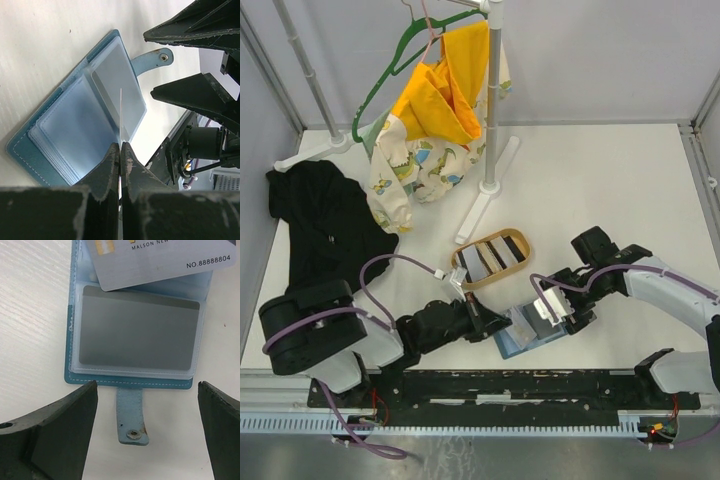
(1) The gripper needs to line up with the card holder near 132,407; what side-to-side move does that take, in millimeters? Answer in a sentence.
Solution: The horizontal offset in the image from the tool tip to the card holder near 132,407 is 12 mm to the left.
